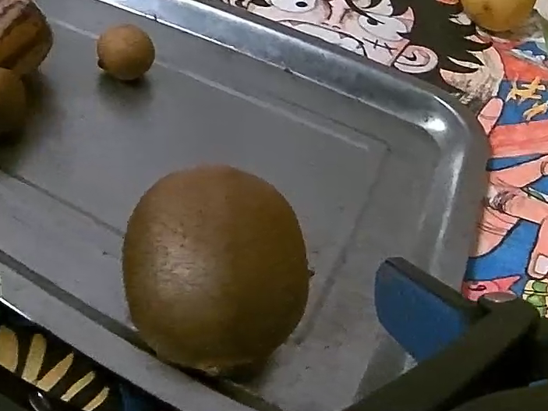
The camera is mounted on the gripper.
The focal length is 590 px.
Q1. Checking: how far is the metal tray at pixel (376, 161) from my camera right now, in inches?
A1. roughly 10.1 in

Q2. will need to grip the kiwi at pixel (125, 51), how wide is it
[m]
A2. roughly 0.028 m

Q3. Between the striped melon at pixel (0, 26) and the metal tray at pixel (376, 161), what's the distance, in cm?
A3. roughly 17.9 cm

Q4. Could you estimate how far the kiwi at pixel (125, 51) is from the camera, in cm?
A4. roughly 27.3 cm

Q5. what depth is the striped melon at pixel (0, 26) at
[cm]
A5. roughly 24.5 cm

